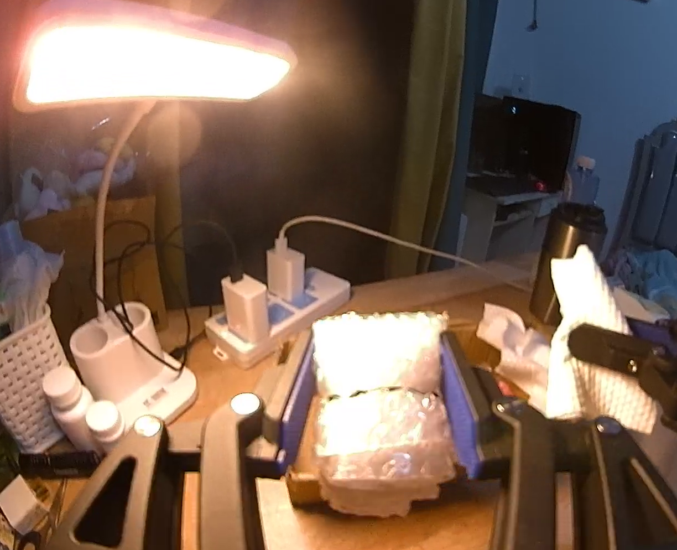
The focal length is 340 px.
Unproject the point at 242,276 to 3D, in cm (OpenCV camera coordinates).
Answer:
(-9.8, 0.3, 33.5)

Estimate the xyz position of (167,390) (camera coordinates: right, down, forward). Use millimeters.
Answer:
(-164, 110, 280)

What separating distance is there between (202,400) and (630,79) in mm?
2355

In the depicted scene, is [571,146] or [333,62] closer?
[333,62]

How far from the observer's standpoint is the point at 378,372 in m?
0.100

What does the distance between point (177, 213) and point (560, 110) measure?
1.797m

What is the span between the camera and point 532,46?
1451mm

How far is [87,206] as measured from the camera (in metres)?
0.245

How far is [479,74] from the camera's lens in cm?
130.4

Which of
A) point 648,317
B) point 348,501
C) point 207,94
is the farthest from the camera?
point 648,317

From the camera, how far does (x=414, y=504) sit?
0.212 m

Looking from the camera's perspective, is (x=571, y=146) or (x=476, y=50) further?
(x=571, y=146)

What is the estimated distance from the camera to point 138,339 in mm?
262

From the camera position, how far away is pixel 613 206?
4.965 feet

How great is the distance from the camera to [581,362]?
0.428ft

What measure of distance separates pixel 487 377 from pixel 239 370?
296 mm

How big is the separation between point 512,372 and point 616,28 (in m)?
2.270

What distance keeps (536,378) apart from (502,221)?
112.7 centimetres

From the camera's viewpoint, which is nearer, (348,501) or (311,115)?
(348,501)

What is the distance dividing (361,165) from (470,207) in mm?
542

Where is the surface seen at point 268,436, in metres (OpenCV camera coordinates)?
(-0.018, 0.040, 0.076)

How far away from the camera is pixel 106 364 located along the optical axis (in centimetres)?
23.3

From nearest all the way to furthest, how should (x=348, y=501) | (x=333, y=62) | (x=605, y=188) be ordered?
(x=348, y=501) < (x=333, y=62) < (x=605, y=188)
